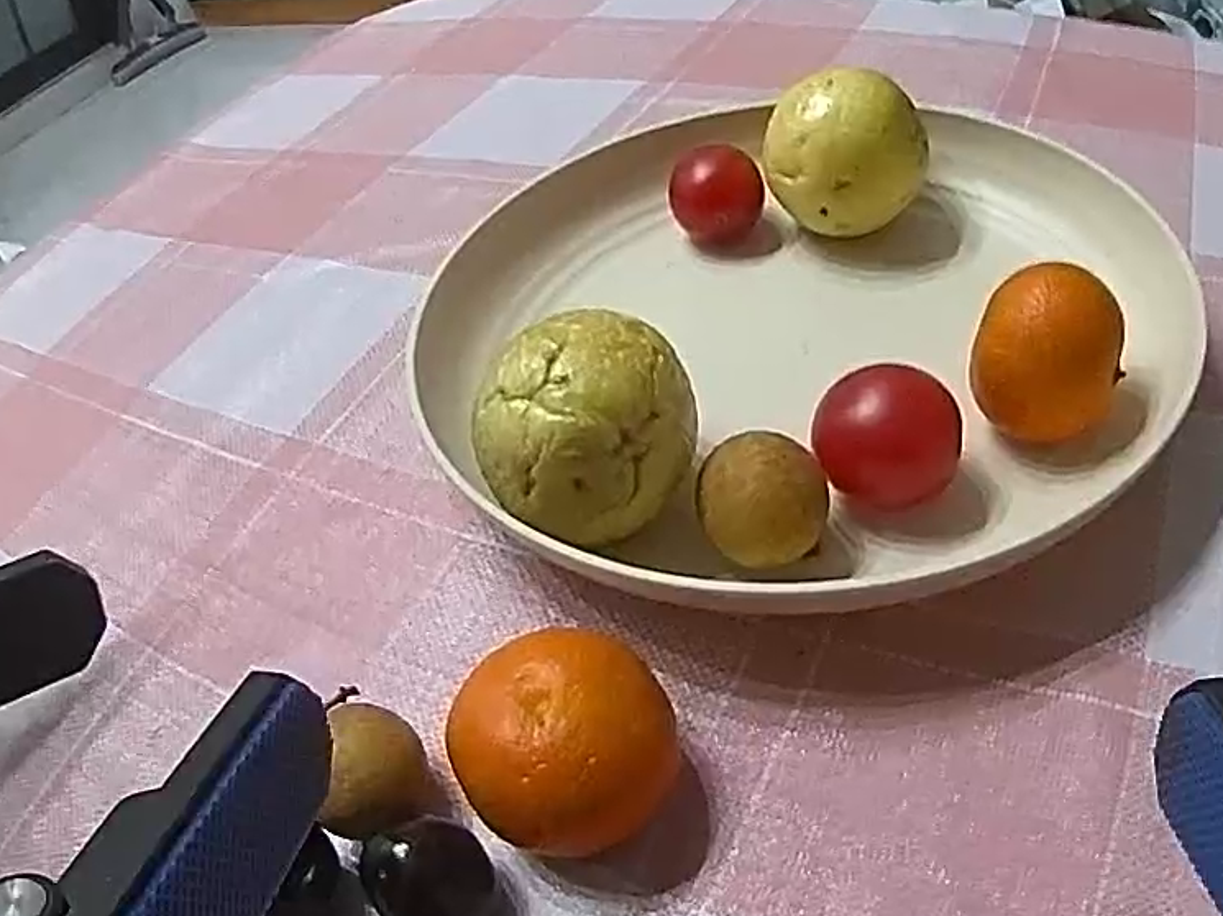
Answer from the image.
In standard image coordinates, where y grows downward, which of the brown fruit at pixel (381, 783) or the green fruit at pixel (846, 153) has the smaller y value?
the green fruit
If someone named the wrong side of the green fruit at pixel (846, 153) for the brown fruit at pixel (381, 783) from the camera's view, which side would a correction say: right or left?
left
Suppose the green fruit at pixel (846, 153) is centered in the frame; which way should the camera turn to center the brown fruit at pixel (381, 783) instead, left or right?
left
